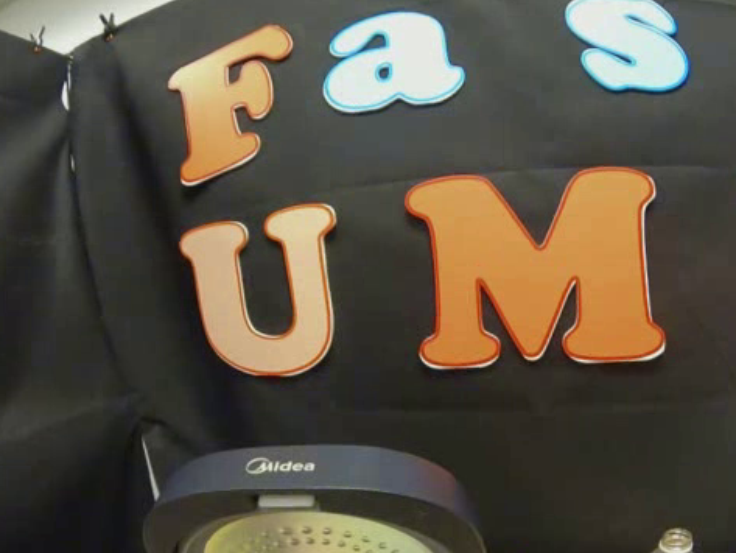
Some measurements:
From this vantage point, how far off is the spot at pixel (626,200)?
Roughly 617 mm

Calculate the distance from the spot at pixel (724,429) to the spot at pixel (168,178).
Roughly 1049 mm

Out of the spot at pixel (724,429) and the spot at pixel (168,178), which one is the farther away?
The spot at pixel (168,178)

Work out how far the spot at pixel (209,67) is from the camera's viewpoint.
Roughly 894 mm

What is the depth value of the spot at pixel (456,533)?
Roughly 230 mm

What's the range from the camera to the spot at pixel (56,237)?
Roughly 872 mm

